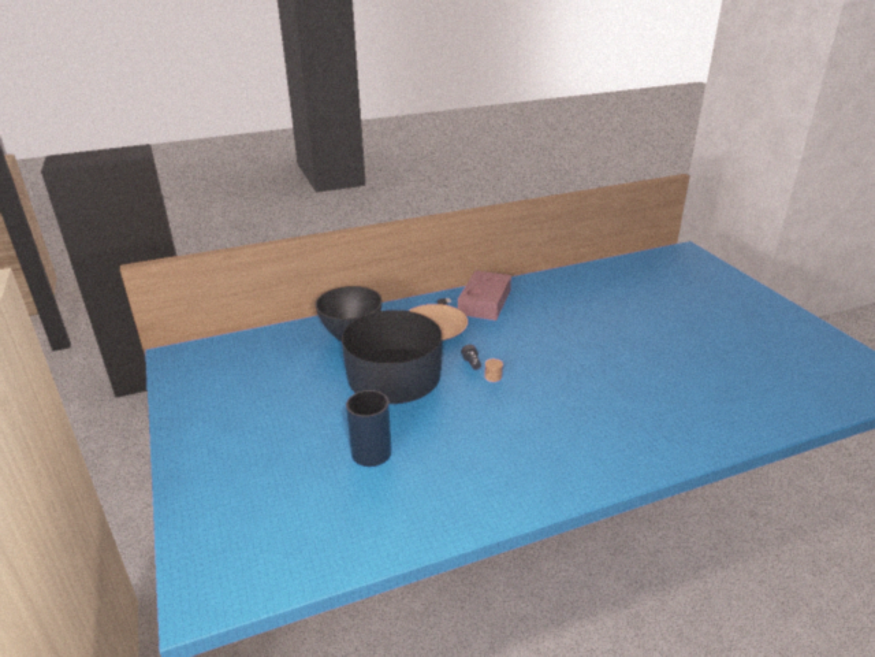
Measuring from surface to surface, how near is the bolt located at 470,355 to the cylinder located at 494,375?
about 0.010 m

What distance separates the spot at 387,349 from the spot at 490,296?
about 0.260 m

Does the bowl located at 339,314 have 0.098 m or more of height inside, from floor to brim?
no

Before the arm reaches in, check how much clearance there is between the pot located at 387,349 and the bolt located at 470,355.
about 0.047 m

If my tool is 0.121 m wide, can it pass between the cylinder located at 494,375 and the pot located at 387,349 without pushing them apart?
no

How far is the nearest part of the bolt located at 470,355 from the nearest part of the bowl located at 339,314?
about 0.184 m

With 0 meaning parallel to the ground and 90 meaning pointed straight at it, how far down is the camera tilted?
about 32°

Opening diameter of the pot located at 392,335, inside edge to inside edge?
about 0.180 m

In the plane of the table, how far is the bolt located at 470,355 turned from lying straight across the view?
about 75°

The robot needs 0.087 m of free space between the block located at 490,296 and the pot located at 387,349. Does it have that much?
yes

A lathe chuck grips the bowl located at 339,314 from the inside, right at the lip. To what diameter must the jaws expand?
about 0.128 m

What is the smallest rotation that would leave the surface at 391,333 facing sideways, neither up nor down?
about 2°

